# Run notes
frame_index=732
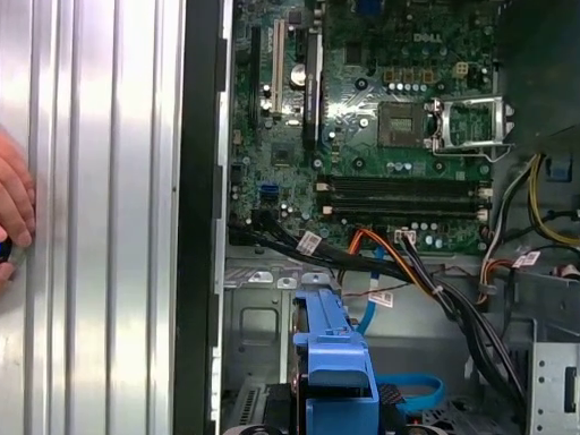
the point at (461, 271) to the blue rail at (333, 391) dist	13 in
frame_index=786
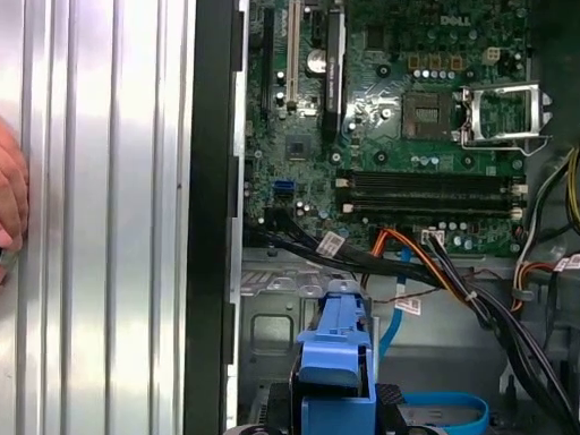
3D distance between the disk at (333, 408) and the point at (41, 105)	16 in
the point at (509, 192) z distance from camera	15 in
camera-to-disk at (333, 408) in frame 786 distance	5 in
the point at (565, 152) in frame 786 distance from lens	15 in
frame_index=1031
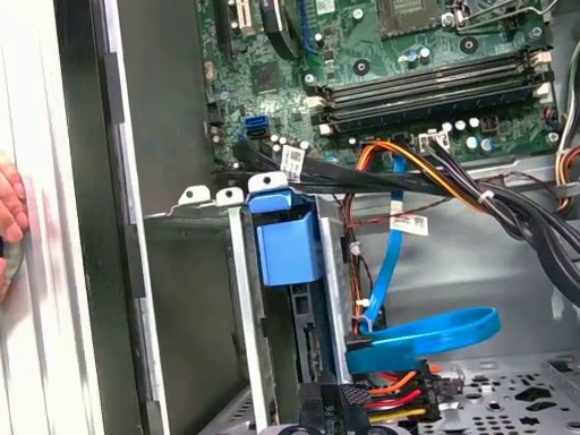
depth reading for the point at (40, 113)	16 in
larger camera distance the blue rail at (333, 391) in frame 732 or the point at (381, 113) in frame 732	the point at (381, 113) in frame 732
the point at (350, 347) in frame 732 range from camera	5 in
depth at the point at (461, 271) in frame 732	17 in
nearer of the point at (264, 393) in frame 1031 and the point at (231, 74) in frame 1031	the point at (264, 393) in frame 1031
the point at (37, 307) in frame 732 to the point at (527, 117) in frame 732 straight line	19 in
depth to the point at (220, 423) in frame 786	9 in
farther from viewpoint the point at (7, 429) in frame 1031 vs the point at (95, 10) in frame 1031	the point at (7, 429) in frame 1031
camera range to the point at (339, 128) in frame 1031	12 in
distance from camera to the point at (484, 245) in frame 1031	13 in
